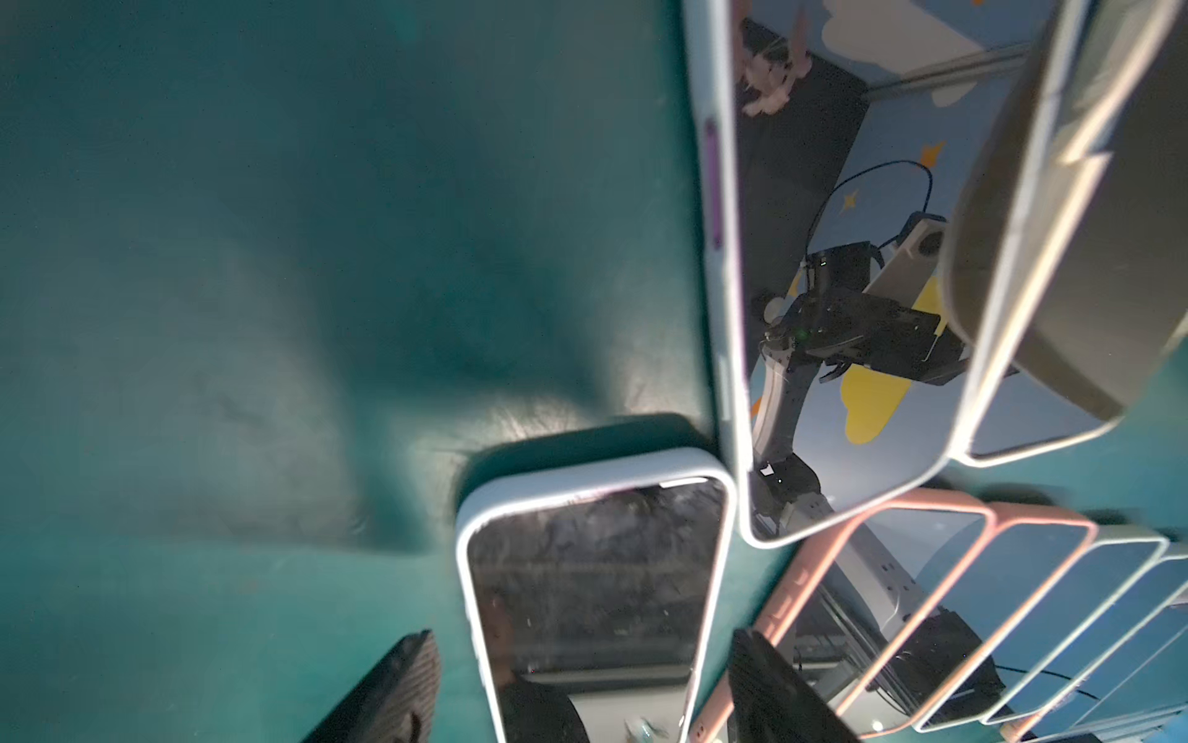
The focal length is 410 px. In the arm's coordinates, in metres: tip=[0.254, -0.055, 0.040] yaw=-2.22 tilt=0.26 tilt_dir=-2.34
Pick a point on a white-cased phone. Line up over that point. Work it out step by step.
White-cased phone: pixel (592, 580)
Where the gripper would land: (567, 567)
Error right in the image ≈ 0.007 m
Error up in the image ≈ -0.007 m
Image right, in the arm's axes = (cos(yaw), sin(yaw)) = (cos(-2.22), sin(-2.22)) = (-0.605, -0.797)
Image up, in the arm's axes = (-sin(yaw), cos(yaw)) = (0.797, -0.605)
Move = error right * image right + error up * image up = 0.007 * (-0.605, -0.797) + (-0.007) * (0.797, -0.605) = (-0.010, -0.001) m
Goal = tip + move = (0.254, -0.055) + (-0.010, -0.001) = (0.244, -0.056) m
Length of the move = sqrt((-0.010)^2 + (-0.001)^2) = 0.010 m
Lined up before the move (within 0.02 m)? 0.010 < 0.02, so yes
